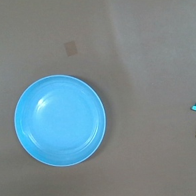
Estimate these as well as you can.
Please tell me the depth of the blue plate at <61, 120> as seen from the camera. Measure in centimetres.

Roughly 57.4 centimetres.

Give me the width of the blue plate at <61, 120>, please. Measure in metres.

0.199 metres or so.

